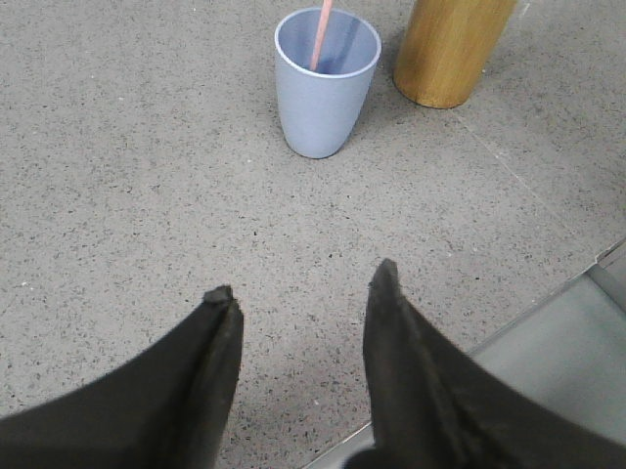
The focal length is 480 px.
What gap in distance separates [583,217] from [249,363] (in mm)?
307

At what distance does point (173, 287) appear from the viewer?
1.143 feet

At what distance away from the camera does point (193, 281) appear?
35.2 centimetres

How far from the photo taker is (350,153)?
17.04 inches

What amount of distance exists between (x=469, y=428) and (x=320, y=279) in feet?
0.96

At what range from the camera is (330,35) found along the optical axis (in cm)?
38.4

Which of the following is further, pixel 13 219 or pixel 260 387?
pixel 13 219

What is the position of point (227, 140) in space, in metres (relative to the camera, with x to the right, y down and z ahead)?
(-0.077, -0.065, 0.429)

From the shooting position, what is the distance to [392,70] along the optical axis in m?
0.50

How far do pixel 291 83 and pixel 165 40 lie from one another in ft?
0.71

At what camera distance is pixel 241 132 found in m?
0.43

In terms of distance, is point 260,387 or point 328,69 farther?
point 328,69

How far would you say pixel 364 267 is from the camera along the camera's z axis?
1.218 feet

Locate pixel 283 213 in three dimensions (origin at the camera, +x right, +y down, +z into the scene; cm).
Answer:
(-2.5, 0.1, 39.2)

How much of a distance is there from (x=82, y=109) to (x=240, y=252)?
20.4 cm

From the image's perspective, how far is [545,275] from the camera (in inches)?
15.09

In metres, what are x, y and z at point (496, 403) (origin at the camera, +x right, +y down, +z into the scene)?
(0.028, 0.029, 0.073)

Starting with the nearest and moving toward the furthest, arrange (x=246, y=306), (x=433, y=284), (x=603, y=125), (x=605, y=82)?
(x=246, y=306) < (x=433, y=284) < (x=603, y=125) < (x=605, y=82)

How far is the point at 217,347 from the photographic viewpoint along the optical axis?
95 mm

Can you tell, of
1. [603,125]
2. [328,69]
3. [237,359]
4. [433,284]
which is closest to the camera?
[237,359]

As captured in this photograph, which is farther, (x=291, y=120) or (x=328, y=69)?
(x=328, y=69)

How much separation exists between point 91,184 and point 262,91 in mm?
178

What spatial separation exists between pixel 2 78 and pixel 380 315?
0.47m
